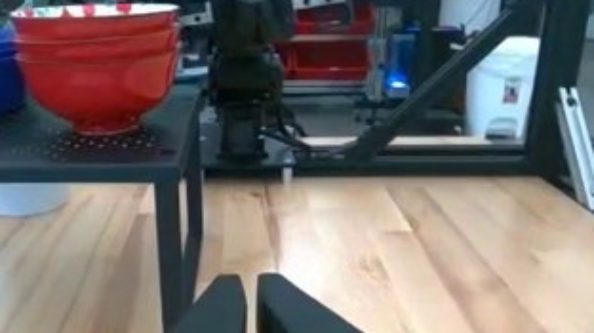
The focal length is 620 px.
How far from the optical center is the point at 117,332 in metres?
0.424

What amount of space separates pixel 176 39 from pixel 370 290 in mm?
249

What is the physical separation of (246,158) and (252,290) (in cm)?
29.4

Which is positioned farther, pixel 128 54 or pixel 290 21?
pixel 290 21

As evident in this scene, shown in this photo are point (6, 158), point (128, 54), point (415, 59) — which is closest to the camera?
point (6, 158)

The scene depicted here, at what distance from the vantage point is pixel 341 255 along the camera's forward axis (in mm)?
563

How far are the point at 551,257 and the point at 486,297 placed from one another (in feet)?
0.359

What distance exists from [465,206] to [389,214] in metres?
0.091

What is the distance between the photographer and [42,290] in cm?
47.4

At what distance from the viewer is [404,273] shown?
53.7 centimetres

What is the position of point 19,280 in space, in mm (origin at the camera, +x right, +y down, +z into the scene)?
(-233, 96, 486)

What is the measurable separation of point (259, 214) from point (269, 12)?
0.701 feet

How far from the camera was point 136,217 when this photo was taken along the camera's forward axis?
62.5 cm

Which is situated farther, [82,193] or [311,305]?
[82,193]

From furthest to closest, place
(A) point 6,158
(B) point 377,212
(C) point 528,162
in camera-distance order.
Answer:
(C) point 528,162 > (B) point 377,212 > (A) point 6,158

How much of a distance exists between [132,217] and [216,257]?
130 mm

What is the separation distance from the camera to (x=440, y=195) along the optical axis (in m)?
0.731

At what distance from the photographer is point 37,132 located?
0.425 metres

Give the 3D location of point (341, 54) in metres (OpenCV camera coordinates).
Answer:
(0.260, -0.701, 4.007)

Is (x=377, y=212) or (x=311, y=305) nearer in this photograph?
(x=311, y=305)

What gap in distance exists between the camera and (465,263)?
1.848 ft

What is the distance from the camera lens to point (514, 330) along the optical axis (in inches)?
18.11

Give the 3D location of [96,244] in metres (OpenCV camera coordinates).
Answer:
(-0.190, 0.073, 0.559)
